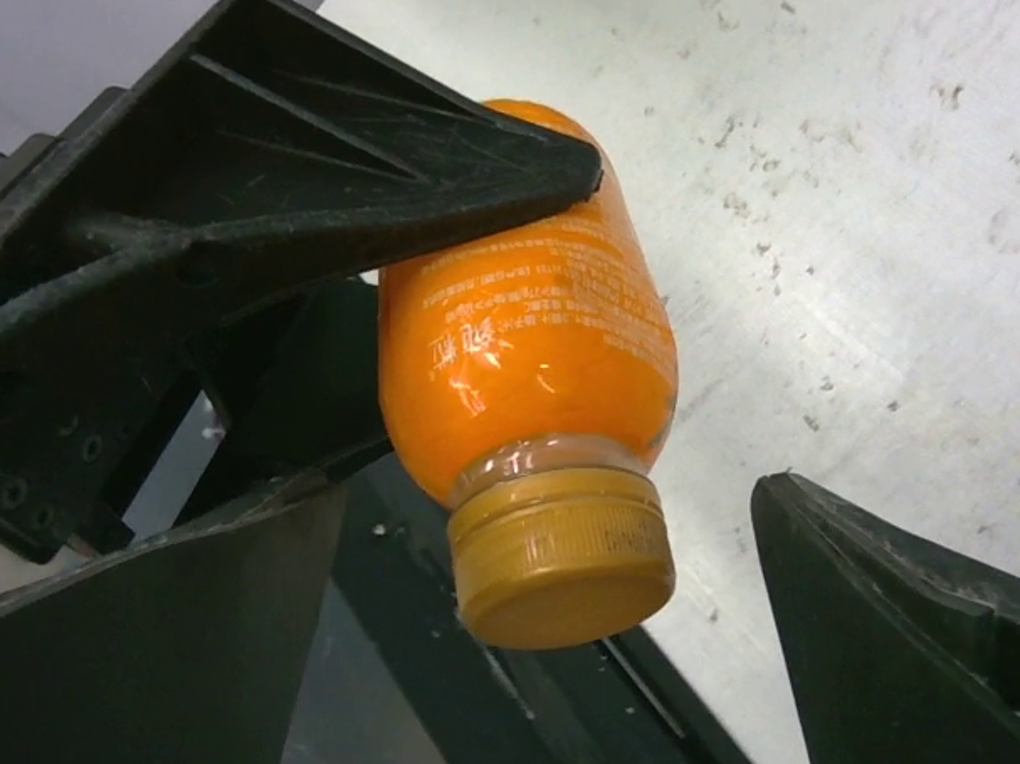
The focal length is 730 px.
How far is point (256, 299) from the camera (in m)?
0.126
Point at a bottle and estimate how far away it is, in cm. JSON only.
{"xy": [526, 336], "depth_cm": 13.0}
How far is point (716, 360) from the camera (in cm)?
45.3
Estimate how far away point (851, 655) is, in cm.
10.0
